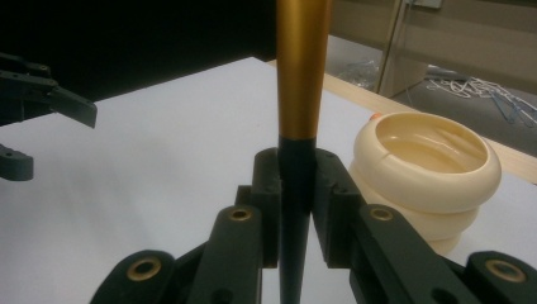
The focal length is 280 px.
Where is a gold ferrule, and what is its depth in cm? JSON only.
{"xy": [303, 14], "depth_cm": 6.4}
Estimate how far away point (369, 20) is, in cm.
150.7
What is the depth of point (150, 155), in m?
0.352
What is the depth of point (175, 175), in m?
0.324
